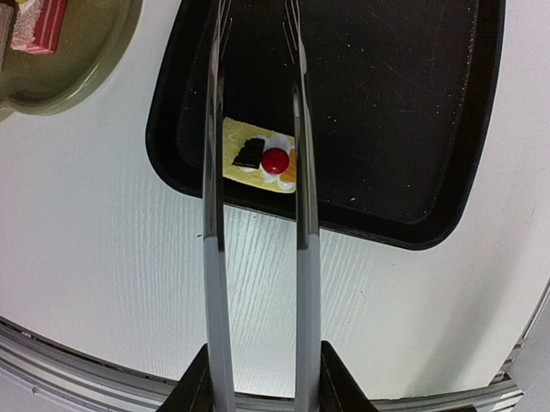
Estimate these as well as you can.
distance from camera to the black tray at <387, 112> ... 0.201 metres.
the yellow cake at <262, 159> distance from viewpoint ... 0.155 metres.
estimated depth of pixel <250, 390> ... 0.268 metres.
